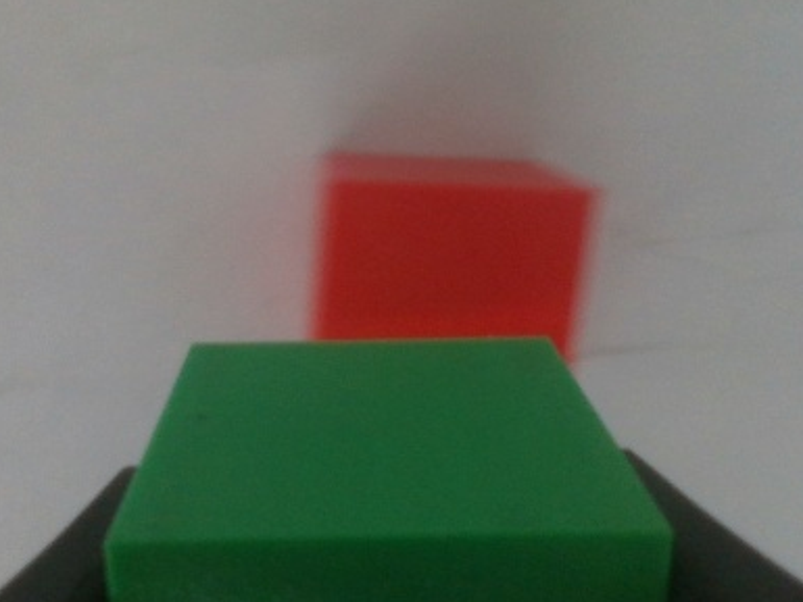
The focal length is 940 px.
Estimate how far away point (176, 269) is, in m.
0.215
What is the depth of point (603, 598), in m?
0.091
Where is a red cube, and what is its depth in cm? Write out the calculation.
Location: (455, 240)
Edge pixels: (321, 242), (587, 262)
Size in the image = √((587 − 321)² + (262 − 242)²) = 267 px
Real size ≈ 5.2 cm
Depth = focal length × real size / size in the image = 940 × 5.2 / 267 = 18.3 cm
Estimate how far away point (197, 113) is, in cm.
20.8
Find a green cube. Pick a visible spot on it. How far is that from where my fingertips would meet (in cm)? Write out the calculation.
Where the fingertips would meet: pixel (387, 542), depth ≈ 11.9 cm
Green cube: pixel (386, 515), depth ≈ 9.3 cm
Forward = object depth − fingertip depth = 9.3 − 11.9 = -2.6 cm
Right of the fingertips ≈ -0.1 cm
Down from the fingertips ≈ -1.0 cm
Total distance = √(forward² + right² + down²) = √((-2.6)² + (-0.1)² + (-1.0)²) = 2.8 cm
